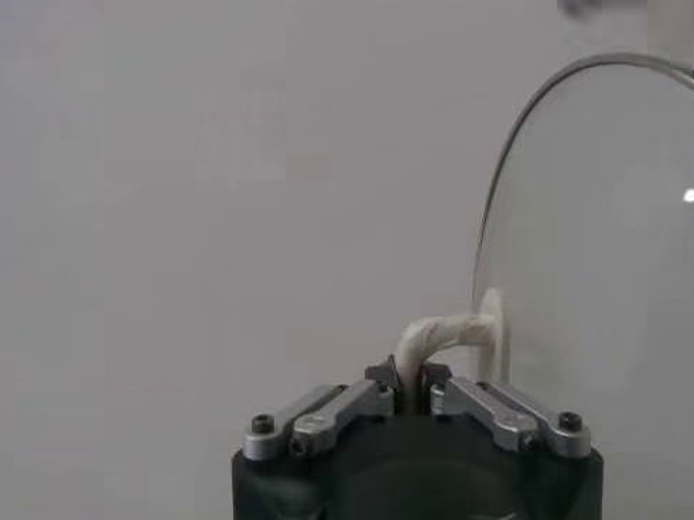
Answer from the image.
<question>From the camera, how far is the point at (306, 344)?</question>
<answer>58.3 centimetres.</answer>
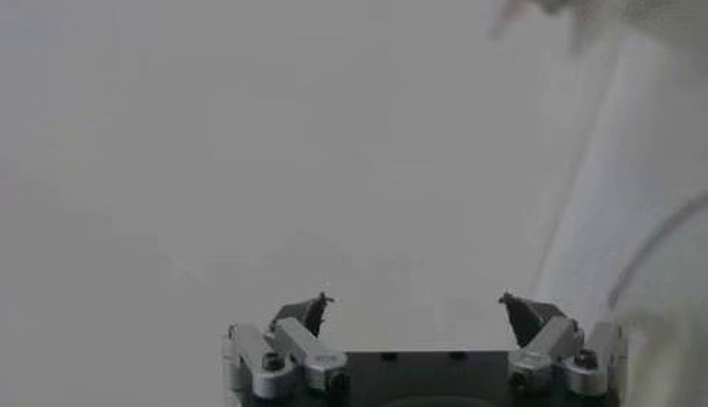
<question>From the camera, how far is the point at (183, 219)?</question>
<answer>67.6 centimetres.</answer>
